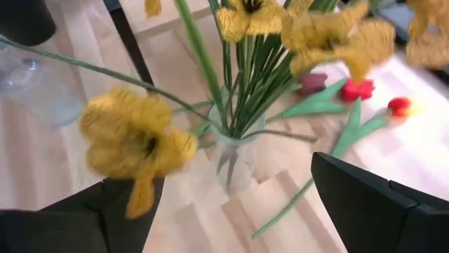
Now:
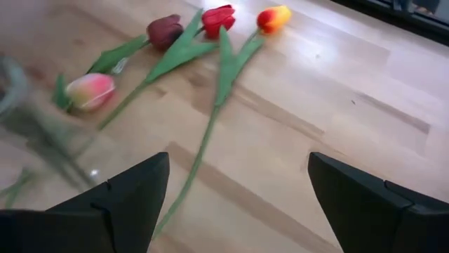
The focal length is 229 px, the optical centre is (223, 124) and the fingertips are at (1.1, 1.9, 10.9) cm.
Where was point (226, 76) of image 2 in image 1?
[346, 139]
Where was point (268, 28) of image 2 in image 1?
[397, 113]
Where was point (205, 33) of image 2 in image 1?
[343, 97]
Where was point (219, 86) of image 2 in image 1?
[337, 144]
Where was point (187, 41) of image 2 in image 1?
[325, 97]
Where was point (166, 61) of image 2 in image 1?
[303, 106]
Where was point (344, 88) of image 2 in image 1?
out of view
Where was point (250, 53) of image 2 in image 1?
[372, 128]
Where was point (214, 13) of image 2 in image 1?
[356, 84]
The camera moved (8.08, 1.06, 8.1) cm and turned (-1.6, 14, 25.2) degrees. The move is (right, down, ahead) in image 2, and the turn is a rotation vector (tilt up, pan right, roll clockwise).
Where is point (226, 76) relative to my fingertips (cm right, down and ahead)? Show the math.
In image 1: (346, 139)
Lens distortion: small
With the camera's turn undone = (346, 139) rotated by (1.6, -14, -25.2) degrees = (277, 94)
Disparity in x = 277 - 226 = 51 px
Pixels from centre = 277 - 223 = 54 px
Depth = (focal length · move right - pixels from centre · move ahead) / disparity = (229 · 8.08 - 54 · 8.1) / 51 = (1850.32 - 437.4) / 51 = 1412.92 / 51 = 27.7 cm
Right of the camera = (x - centre x) · depth / focal length = (226 - 223) · 27.7 / 229 = 0.4 cm
Down from the camera = (y - centre y) · depth / focal length = (76 - 124) · 27.7 / 229 = -5.8 cm
From the fingertips = (right, down, depth) - fingertips = (0.4, -5.8, 27.7) - (1.1, 1.9, 10.9) = (-0.7, -7.7, 16.8) cm
If I closed now, would that point be between the fingertips? no
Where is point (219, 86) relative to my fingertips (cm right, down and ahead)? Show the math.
In image 1: (337, 144)
Lens distortion: small
With the camera's turn undone = (337, 144) rotated by (1.6, -14, -25.2) degrees = (272, 102)
Disparity in x = 272 - 219 = 53 px
Pixels from centre = 272 - 223 = 49 px
Depth = (focal length · move right - pixels from centre · move ahead) / disparity = (229 · 8.08 - 49 · 8.1) / 53 = (1850.32 - 396.9) / 53 = 1453.42 / 53 = 27.4 cm
Right of the camera = (x - centre x) · depth / focal length = (219 - 223) · 27.4 / 229 = -0.5 cm
Down from the camera = (y - centre y) · depth / focal length = (86 - 124) · 27.4 / 229 = -4.5 cm
From the fingertips = (right, down, depth) - fingertips = (-0.5, -4.5, 27.4) - (1.1, 1.9, 10.9) = (-1.6, -6.4, 16.5) cm
If I closed now, would that point be between the fingertips? no
